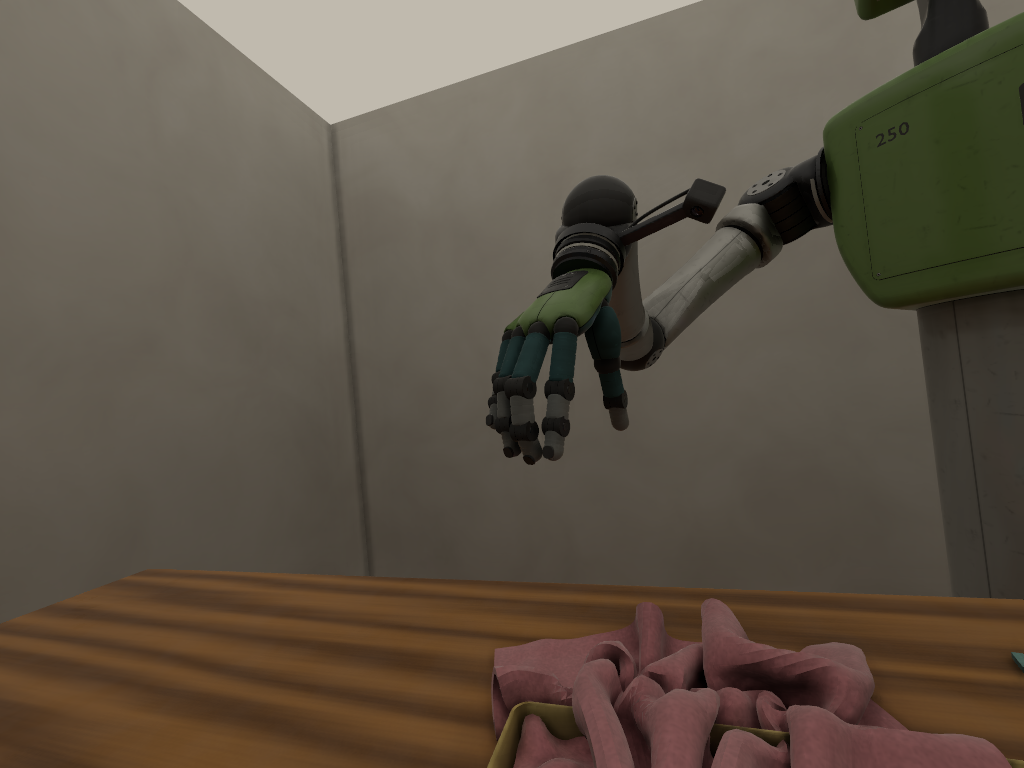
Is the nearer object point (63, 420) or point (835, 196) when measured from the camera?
point (835, 196)

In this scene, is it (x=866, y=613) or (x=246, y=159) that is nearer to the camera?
(x=866, y=613)

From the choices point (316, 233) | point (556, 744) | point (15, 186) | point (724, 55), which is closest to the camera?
point (556, 744)

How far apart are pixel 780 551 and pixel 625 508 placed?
54.0cm

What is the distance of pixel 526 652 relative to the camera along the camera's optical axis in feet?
1.205

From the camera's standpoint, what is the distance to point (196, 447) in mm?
1337

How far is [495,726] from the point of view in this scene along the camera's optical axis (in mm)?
280

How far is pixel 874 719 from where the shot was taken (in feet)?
0.870

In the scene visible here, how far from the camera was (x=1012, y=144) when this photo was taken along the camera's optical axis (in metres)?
0.486

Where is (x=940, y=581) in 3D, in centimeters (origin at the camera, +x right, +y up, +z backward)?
(137.7, -63.5, -140.7)

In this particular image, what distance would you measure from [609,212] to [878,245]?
0.454 meters

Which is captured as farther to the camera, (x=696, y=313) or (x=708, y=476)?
(x=708, y=476)

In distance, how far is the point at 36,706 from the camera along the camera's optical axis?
1.206 feet

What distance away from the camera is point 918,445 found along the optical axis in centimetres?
142.3

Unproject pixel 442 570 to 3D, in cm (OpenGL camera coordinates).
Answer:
(-30.7, -82.4, -193.3)

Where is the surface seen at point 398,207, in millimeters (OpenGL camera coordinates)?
(-518, 806, -1998)

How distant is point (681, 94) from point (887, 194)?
135.2cm

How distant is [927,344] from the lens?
23.99 inches

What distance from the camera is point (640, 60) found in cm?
168.1

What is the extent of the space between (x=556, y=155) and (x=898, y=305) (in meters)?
1.488

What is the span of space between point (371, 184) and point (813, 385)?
79.06 inches

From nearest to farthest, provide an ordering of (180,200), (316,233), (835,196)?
(835,196) → (180,200) → (316,233)

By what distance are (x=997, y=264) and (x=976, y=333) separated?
9.2 cm
